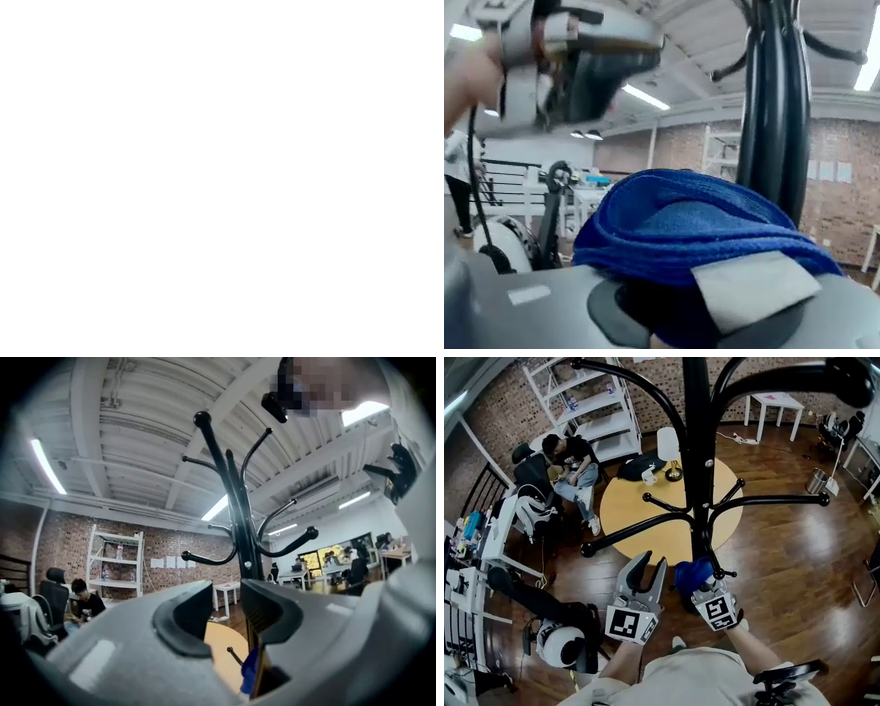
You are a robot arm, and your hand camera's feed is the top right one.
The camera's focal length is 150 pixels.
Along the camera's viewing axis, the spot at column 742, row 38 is 4.1 feet out.
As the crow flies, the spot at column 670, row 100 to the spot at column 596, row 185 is 8.0 feet.
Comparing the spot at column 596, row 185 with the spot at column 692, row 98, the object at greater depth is the spot at column 692, row 98.
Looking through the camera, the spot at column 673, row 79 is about 8.3 feet away.
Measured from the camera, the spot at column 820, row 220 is 4.3 feet away.
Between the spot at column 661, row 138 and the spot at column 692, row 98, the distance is 4.2 feet.
